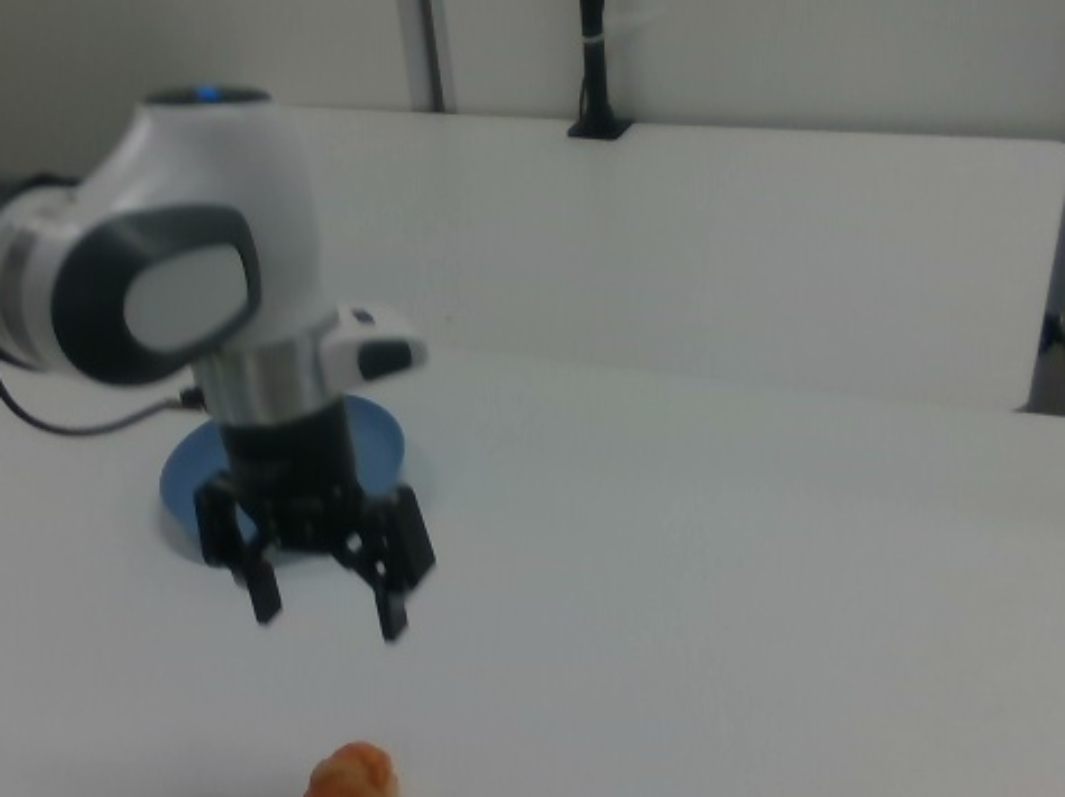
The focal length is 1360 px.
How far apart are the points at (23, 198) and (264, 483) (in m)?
0.204
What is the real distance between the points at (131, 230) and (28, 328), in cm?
6.9
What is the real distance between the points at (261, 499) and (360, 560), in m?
0.071
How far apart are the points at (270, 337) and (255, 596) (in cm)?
20.6
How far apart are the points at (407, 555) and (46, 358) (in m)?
0.241
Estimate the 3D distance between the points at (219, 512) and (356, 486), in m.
0.095
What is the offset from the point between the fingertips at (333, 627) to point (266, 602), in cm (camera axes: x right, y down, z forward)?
-4.3, -1.5, 0.7
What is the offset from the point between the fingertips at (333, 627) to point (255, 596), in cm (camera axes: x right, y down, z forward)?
-4.9, -2.0, -0.2
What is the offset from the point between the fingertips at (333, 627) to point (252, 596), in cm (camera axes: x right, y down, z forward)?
-5.1, -2.0, -0.1
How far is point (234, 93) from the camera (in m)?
0.675
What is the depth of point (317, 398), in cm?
74.5
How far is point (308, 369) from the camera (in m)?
0.736
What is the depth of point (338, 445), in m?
0.775
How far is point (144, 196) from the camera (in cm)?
64.8
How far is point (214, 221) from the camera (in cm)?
66.1
